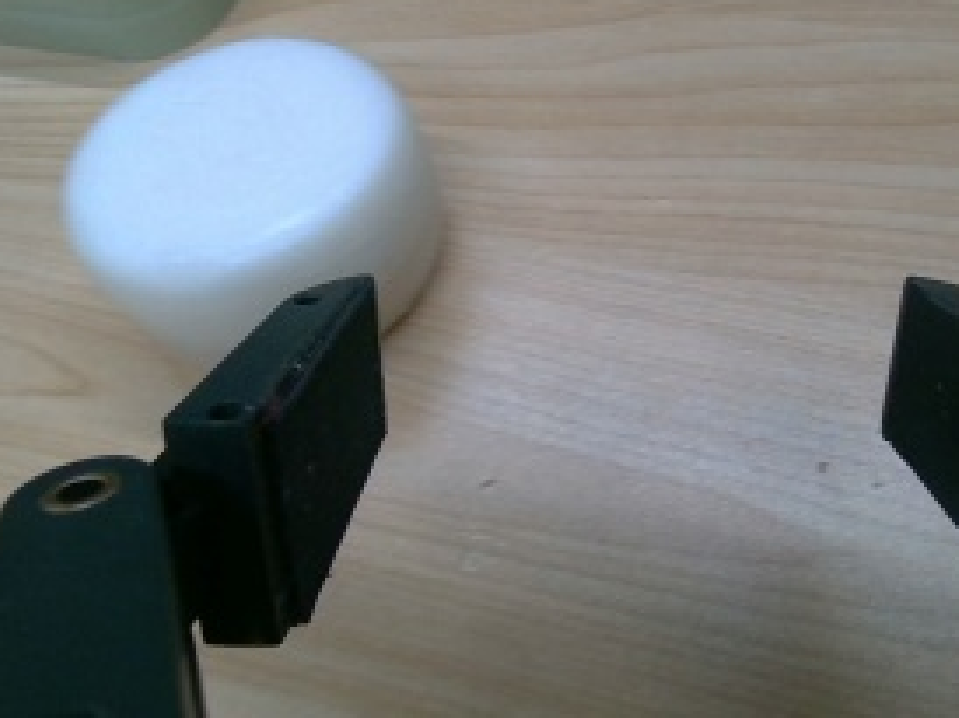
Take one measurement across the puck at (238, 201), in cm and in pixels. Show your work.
Physical size ≈ 6.2 cm
Opposite edges: (71, 238), (427, 161)
Size in the image = √((427 - 71)² + (238 - 161)²) = 364 px
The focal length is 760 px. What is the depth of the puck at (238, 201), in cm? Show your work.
Depth = focal length · physical size / size in the image = 760 · 6.2 / 364 = 12.9 cm
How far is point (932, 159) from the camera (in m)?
0.169
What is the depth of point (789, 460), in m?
0.132
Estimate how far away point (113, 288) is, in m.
0.127
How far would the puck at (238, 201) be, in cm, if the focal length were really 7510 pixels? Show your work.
Depth = focal length · physical size / size in the image = 7510 · 6.2 / 364 = 127.9 cm
